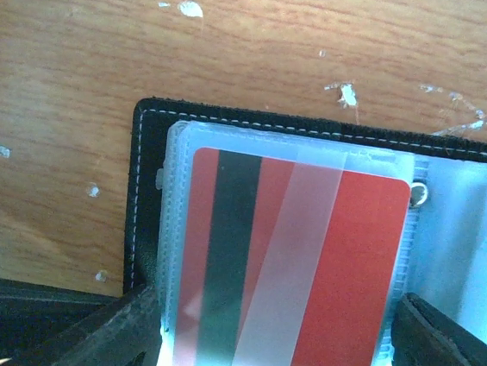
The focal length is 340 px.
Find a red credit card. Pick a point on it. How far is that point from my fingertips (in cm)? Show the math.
Where the fingertips would meet: at (280, 304), depth ≈ 9.6 cm
Red credit card: at (291, 242), depth ≈ 8.5 cm
Forward = object depth − fingertip depth = 8.5 − 9.6 = -1.1 cm
Right of the fingertips ≈ 0.3 cm
Down from the fingertips ≈ -1.9 cm
Distance = √(forward² + right² + down²) = √((-1.1)² + 0.3² + (-1.9)²) = 2.2 cm
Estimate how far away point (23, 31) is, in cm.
9.7
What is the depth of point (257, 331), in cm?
9.0
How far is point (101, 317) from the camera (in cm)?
7.1
